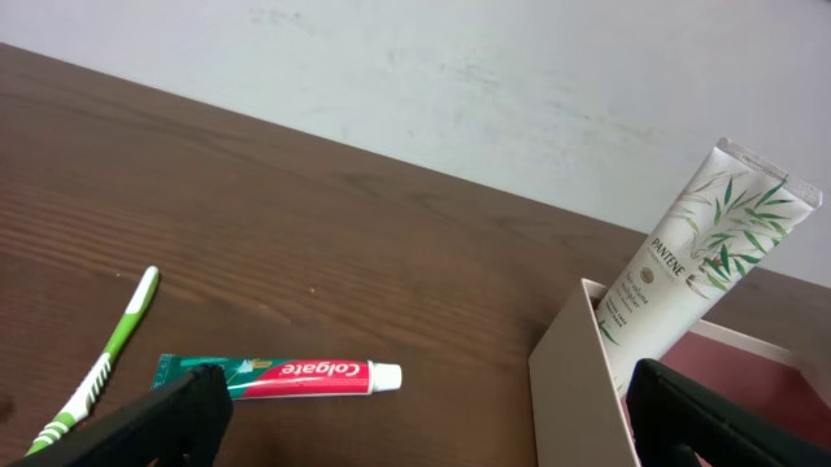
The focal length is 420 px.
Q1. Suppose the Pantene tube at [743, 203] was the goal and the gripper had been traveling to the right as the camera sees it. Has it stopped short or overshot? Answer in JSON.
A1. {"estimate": "stopped short"}

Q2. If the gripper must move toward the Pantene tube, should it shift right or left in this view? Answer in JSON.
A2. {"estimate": "right"}

